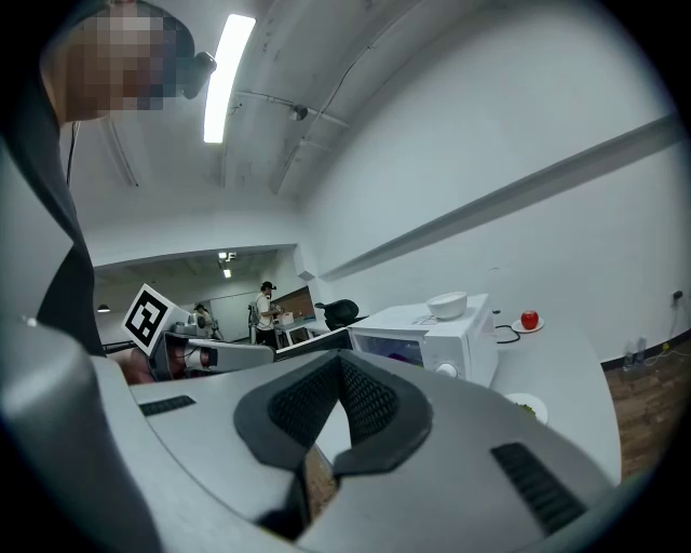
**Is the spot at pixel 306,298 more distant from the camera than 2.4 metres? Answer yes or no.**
Yes.

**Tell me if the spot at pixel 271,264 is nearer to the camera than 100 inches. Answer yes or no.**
No.

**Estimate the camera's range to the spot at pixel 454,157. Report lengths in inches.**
36.4 inches.

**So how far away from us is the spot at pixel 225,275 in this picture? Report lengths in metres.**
4.389 metres.

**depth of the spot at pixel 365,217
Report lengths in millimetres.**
1753 millimetres.

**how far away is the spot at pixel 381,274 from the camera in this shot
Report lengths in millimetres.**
1869 millimetres.

